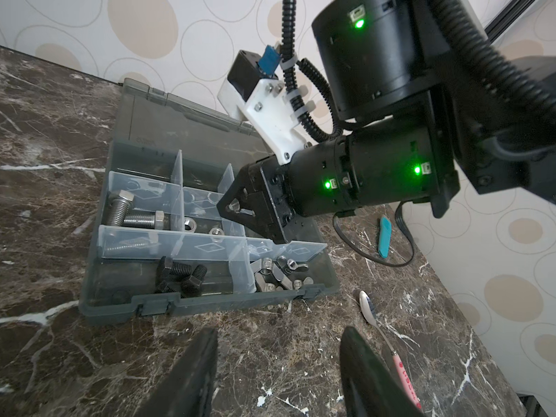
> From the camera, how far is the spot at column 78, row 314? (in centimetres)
21.0 cm, roughly.
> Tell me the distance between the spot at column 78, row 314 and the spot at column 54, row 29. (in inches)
About 16.7 in, straight-line.
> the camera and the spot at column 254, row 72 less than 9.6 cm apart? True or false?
False
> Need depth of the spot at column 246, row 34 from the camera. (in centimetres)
Roughly 46.7 cm from the viewpoint.
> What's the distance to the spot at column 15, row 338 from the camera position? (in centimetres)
I'd estimate 18.3 cm.
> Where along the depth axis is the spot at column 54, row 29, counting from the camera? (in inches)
Roughly 14.4 in from the viewpoint.
